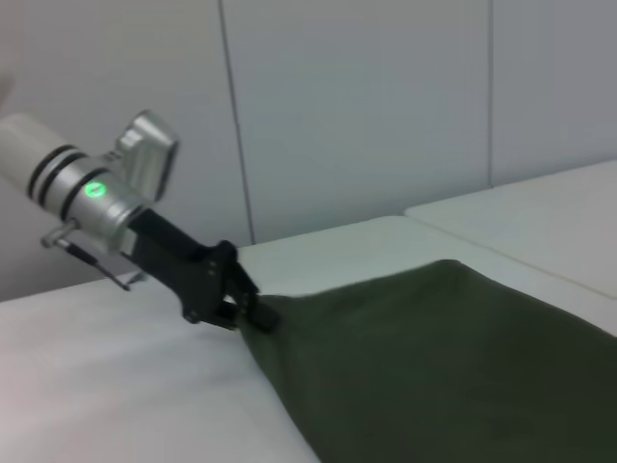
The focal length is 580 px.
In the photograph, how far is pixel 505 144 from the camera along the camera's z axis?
93.5 cm

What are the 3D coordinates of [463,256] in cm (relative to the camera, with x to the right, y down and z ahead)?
(16.9, 2.7, 66.3)

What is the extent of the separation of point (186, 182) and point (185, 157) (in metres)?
0.03

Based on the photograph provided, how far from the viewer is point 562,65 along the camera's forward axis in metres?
0.92

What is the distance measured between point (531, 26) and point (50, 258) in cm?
76.2

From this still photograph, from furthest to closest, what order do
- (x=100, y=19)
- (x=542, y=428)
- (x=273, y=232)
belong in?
(x=273, y=232), (x=100, y=19), (x=542, y=428)

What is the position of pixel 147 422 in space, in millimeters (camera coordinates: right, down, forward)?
(-120, 136, 424)

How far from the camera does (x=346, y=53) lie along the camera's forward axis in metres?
0.81

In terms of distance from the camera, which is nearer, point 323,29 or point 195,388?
point 195,388

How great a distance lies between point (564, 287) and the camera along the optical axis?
55.4 centimetres

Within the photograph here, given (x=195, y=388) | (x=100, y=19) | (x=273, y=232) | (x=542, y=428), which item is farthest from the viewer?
(x=273, y=232)

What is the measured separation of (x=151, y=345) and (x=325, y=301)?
6.48 inches

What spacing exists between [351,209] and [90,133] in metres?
0.38

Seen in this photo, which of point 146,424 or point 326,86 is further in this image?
point 326,86

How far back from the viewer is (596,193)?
83.6 centimetres

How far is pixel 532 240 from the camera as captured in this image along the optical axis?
68.6cm

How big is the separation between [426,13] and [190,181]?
409 millimetres

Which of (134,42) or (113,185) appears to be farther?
(134,42)

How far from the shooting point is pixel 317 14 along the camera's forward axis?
2.592 ft

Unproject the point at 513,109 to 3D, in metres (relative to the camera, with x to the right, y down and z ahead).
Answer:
(0.312, -0.193, 0.921)

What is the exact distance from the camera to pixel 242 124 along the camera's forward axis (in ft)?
2.62

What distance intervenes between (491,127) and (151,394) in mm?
677

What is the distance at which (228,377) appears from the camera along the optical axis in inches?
18.42
